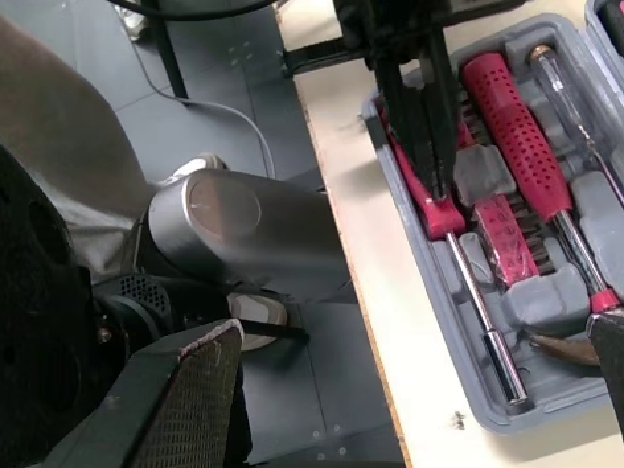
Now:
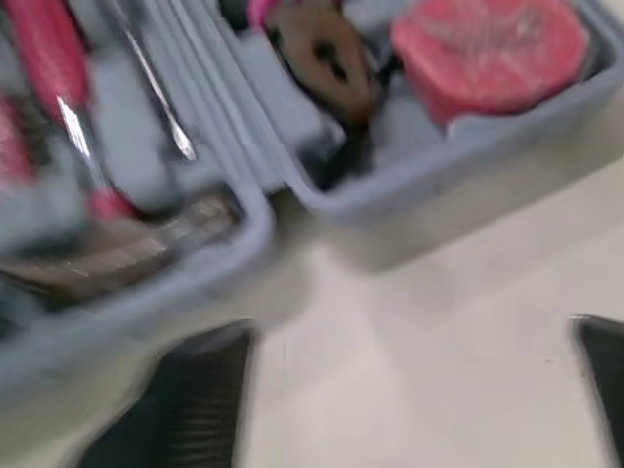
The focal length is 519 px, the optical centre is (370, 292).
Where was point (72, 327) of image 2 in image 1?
[595, 382]
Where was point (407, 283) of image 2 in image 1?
out of view
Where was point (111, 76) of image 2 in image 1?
[589, 193]
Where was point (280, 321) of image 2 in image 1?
out of view
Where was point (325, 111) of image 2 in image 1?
out of view
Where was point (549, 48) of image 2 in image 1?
out of view
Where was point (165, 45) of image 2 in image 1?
out of view
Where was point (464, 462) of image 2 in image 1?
out of view
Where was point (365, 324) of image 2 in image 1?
out of view
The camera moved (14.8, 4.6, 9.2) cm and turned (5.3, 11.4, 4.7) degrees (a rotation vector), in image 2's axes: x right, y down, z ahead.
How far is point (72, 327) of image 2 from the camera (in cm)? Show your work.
Match in image 1: (595, 382)
Lens distortion: small
With the camera's turn undone = (595, 382) rotated by (-5.3, -11.4, -4.7) degrees = (492, 411)
Disparity in x = 492 - 72 = 420 px
Pixels from centre = 492 - 370 = 122 px
Depth = (focal length * move right - pixels from centre * move ahead) / disparity = (519 * 14.8 - 122 * 9.2) / 420 = (7681.2 - 1122.4) / 420 = 6558.8 / 420 = 15.6 cm
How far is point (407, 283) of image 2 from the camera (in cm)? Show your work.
Match in image 1: out of view, so can't triangulate
Depth ≈ 15.9 cm
